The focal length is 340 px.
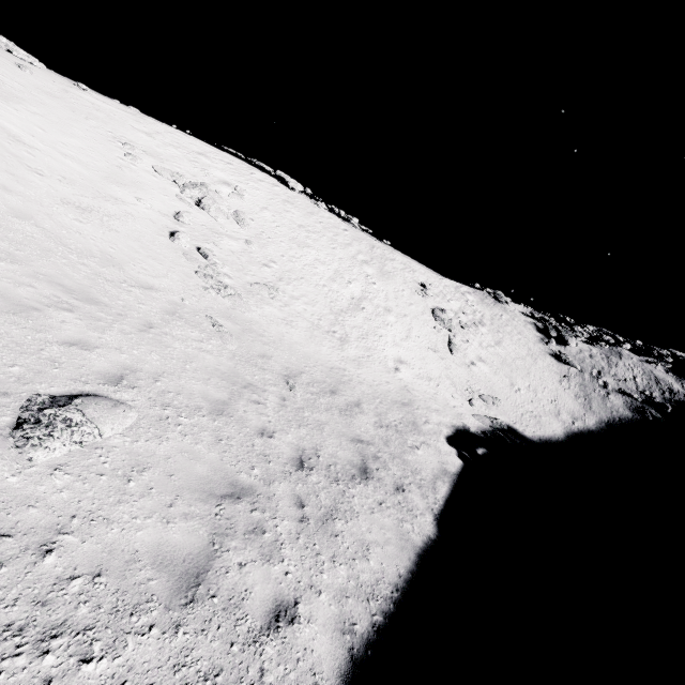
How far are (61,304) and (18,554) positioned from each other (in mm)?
5937

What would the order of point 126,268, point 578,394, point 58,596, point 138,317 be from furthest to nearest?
point 578,394 → point 126,268 → point 138,317 → point 58,596

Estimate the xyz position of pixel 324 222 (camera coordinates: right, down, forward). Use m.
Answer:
(-1.54, -10.49, 29.84)

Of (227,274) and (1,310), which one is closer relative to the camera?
(1,310)

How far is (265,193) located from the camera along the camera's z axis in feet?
86.9

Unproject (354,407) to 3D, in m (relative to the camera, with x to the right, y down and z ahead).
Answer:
(0.47, 2.47, 13.08)

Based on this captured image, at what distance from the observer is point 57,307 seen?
721 centimetres

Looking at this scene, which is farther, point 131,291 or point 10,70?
point 10,70

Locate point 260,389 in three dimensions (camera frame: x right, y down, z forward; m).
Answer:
(-2.40, 1.36, 10.04)

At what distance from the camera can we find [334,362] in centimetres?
1550

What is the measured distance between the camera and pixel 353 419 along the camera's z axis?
12281mm

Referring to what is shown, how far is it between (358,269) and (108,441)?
23.9 metres

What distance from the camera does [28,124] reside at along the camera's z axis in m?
13.0

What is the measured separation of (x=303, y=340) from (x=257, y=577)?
1133 centimetres

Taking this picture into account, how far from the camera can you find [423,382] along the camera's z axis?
1992 cm

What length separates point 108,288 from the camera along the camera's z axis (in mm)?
9336

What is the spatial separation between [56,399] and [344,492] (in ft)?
18.7

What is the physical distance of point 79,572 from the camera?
10.9 ft

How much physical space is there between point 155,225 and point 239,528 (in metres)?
13.7

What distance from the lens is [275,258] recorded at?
67.7 ft

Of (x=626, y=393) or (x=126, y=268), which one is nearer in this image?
(x=126, y=268)

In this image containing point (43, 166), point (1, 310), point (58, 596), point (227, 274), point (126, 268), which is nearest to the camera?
point (58, 596)

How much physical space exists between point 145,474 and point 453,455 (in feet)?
40.0
